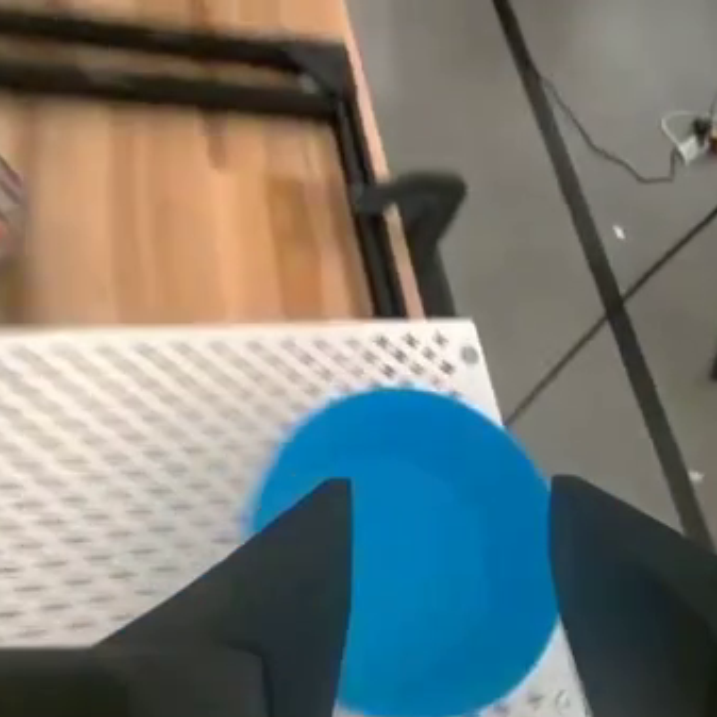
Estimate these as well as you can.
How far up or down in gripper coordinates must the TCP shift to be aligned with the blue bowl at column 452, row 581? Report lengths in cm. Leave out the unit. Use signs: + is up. -12.1
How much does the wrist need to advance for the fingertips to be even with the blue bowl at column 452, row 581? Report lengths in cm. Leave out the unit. 14.5
